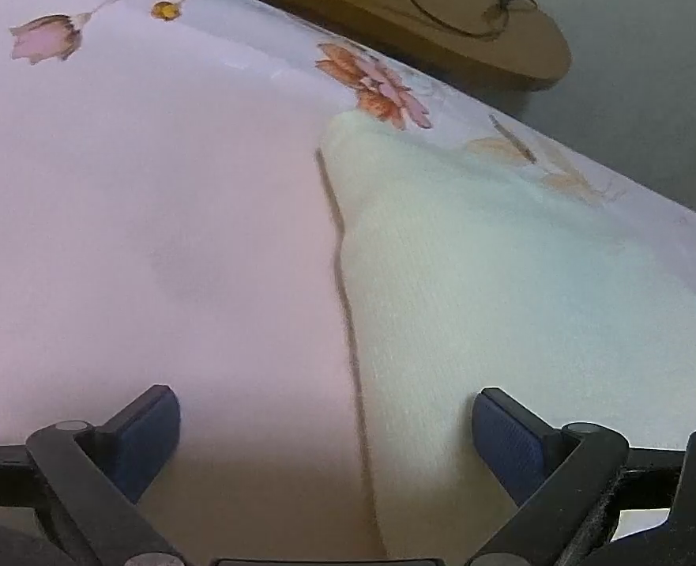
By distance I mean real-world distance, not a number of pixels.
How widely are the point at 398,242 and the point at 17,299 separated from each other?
0.385 ft

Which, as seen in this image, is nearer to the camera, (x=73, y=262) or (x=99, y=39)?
(x=73, y=262)

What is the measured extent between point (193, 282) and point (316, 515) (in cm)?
7.9

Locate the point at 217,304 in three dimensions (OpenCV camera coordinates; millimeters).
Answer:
(-40, 7, 179)

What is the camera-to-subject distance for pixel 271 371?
0.575ft

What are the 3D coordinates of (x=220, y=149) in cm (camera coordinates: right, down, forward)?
(-4.8, -5.1, 21.9)

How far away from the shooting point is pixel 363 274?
7.53 inches

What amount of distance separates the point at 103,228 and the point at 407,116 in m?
0.187

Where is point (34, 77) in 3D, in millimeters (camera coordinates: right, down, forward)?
(-118, -76, 191)

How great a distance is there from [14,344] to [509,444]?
12.4 centimetres

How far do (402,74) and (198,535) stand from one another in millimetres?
285

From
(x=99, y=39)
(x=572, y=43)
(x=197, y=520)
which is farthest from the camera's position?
(x=572, y=43)

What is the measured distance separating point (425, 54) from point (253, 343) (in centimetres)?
53.2

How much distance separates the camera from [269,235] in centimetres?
20.6

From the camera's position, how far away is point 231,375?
0.551 feet

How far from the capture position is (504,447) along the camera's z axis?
0.407ft

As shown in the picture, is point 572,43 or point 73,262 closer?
point 73,262

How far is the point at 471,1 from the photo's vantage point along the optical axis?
0.778 m

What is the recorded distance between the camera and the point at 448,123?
0.327 metres

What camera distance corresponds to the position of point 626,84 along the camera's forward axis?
3.649ft

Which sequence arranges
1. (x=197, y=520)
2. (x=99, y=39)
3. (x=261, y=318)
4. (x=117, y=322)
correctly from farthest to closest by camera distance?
(x=99, y=39) > (x=261, y=318) > (x=117, y=322) > (x=197, y=520)

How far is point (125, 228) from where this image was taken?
0.176 meters
